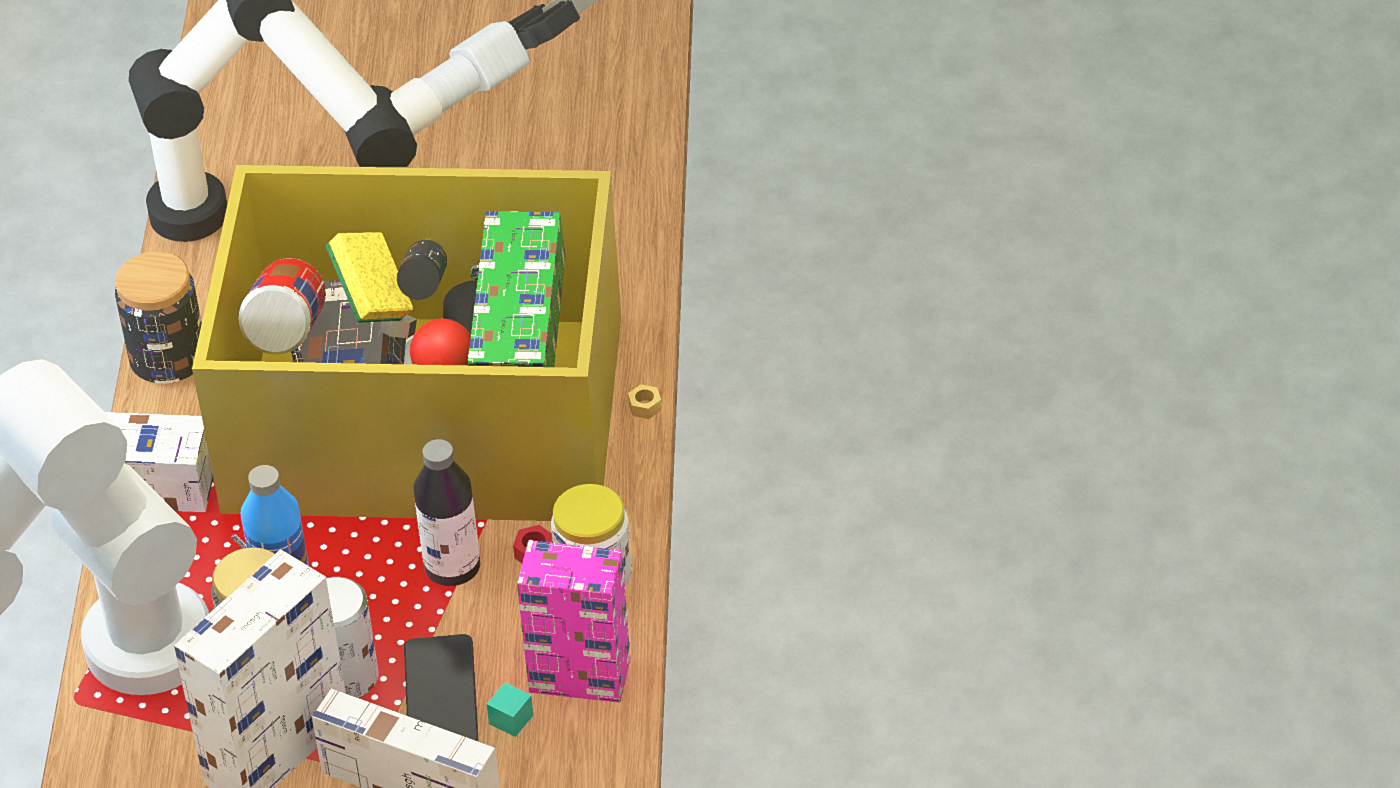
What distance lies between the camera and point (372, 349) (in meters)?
3.813

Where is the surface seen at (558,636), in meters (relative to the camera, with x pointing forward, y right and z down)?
(3.578, -0.139, 0.238)

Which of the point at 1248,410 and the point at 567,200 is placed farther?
the point at 1248,410

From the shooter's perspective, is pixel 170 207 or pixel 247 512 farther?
pixel 170 207

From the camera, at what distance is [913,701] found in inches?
174.36

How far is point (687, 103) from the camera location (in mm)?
4251

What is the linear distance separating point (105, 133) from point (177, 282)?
53.14 inches

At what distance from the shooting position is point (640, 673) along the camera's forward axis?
3.665 metres

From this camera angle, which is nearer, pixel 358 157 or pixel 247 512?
pixel 247 512

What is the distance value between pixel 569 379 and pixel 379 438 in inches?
8.73

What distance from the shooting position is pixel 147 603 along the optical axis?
11.834 ft

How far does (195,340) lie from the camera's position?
3.942 m

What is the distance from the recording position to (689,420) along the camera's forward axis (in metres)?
4.762

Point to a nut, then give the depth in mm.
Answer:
(399, 327), 3800 mm

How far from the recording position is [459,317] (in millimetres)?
3855

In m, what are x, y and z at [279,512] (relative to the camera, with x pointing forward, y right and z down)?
(3.649, -0.421, 0.119)

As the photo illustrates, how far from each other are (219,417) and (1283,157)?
6.241ft

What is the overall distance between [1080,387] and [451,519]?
4.387 ft

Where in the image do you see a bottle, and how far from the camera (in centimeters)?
(446, 517), 367.5 centimeters
